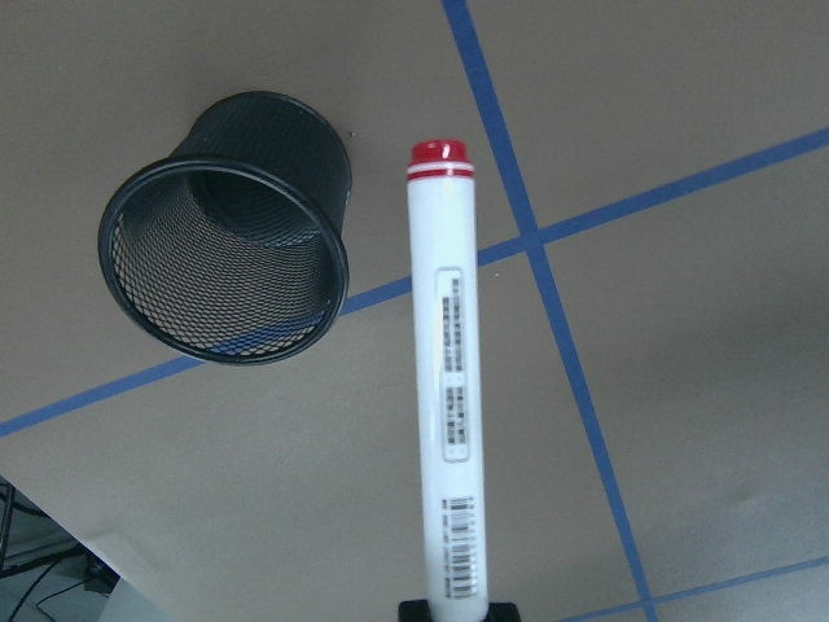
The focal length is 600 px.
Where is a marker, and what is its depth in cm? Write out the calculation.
Position in the image: (442, 174)
Opposite edges: (418, 381), (480, 379)
Size in the image = sqrt((480 - 418)^2 + (381 - 379)^2) = 62 px
Real size ≈ 1.3 cm
Distance from the camera = focal length * real size / size in the image = 600 * 1.3 / 62 = 12.6 cm
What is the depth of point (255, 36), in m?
0.274
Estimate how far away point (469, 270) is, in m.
0.127
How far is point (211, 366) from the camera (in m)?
0.387
